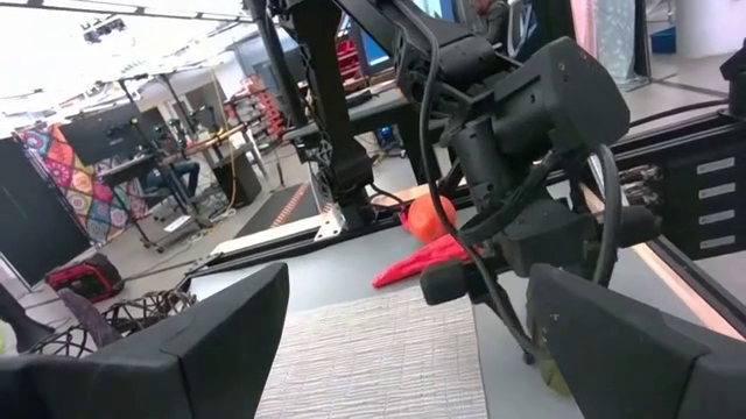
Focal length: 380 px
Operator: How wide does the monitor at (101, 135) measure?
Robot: 42 centimetres
